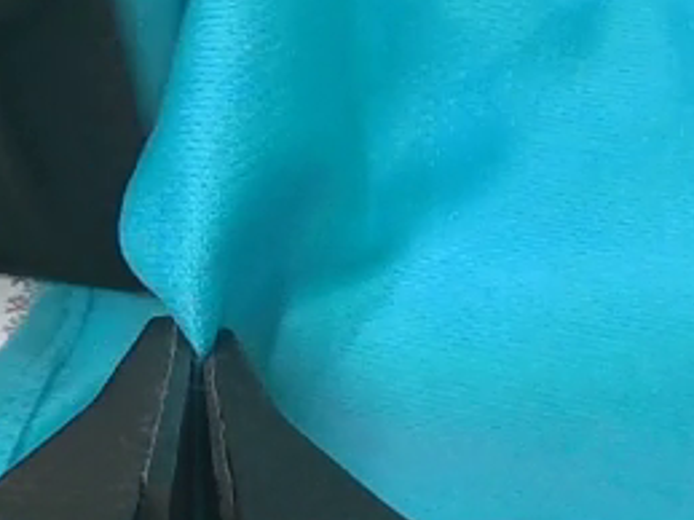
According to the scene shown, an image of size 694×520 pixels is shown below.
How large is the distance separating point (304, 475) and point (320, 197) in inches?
3.32

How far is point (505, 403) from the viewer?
181 millimetres

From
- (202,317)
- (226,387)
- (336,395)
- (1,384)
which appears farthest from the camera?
(1,384)

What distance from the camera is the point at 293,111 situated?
0.155m

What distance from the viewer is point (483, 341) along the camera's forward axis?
0.590ft

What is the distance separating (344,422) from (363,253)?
0.094 feet

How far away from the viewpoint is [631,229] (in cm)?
18.5

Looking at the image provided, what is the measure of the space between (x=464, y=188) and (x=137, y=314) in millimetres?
66

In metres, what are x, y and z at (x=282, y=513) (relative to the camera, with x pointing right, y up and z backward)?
(-0.005, -0.020, -0.082)

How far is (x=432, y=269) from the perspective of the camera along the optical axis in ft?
0.595

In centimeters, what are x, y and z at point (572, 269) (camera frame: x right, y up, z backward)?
(3.7, -0.1, -18.3)

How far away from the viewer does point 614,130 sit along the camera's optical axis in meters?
0.188

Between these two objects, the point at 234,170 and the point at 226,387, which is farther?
the point at 234,170

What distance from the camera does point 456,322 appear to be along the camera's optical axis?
0.590ft

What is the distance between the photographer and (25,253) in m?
0.174

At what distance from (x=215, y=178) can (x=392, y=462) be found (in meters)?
0.064

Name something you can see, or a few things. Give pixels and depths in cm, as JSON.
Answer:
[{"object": "teal cloth", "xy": [625, 103], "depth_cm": 18.9}]

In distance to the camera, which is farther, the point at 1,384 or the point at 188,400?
the point at 1,384
